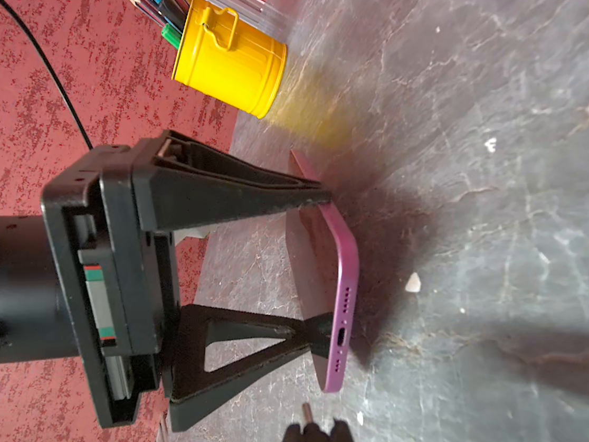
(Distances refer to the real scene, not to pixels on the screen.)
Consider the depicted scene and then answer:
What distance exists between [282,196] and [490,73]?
9.4cm

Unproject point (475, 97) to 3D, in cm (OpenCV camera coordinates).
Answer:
(7.4, -4.6, 14.4)

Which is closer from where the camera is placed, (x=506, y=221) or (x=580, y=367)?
(x=580, y=367)

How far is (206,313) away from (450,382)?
0.136m

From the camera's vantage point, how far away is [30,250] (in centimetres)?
13.5

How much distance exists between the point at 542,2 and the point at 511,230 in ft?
0.256

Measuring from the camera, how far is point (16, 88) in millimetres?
572

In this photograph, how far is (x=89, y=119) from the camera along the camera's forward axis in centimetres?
61.0

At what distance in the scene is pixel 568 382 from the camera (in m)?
0.087

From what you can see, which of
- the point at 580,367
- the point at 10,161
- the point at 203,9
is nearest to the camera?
the point at 580,367

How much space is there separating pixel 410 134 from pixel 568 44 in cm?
7.1

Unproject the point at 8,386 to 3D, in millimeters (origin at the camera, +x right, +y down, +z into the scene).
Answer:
(-428, 234, 538)

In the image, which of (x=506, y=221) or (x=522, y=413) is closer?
(x=522, y=413)

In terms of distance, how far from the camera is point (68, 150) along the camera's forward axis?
0.592 m

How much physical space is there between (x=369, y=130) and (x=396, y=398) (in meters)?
0.141

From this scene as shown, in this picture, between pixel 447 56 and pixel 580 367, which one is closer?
pixel 580 367

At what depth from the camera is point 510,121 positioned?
0.412 feet

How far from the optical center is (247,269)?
14.66 inches

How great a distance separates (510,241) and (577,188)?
0.023m

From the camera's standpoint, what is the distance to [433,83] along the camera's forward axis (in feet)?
0.565

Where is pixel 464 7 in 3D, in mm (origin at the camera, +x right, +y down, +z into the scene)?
(78, -91, 166)

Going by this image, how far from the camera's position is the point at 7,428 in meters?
0.533

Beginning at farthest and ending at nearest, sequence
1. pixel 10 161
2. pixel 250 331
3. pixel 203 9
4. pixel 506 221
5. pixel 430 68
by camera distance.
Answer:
pixel 10 161
pixel 203 9
pixel 250 331
pixel 430 68
pixel 506 221
